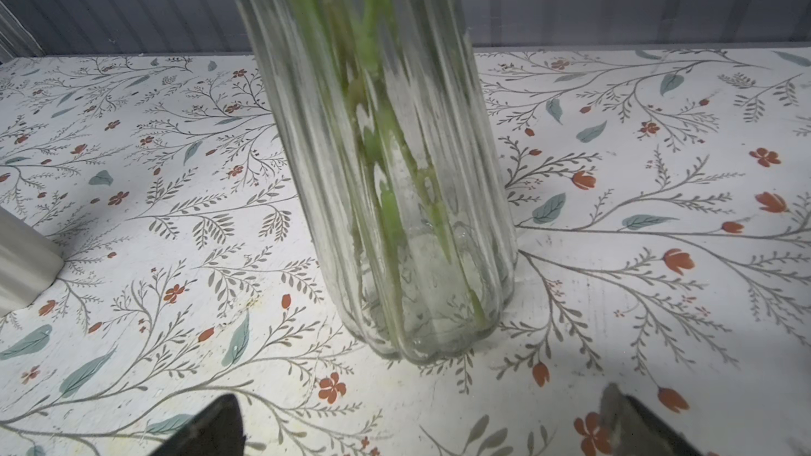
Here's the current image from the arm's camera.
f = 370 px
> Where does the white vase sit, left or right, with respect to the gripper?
left
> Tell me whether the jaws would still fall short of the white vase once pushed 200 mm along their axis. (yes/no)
No.
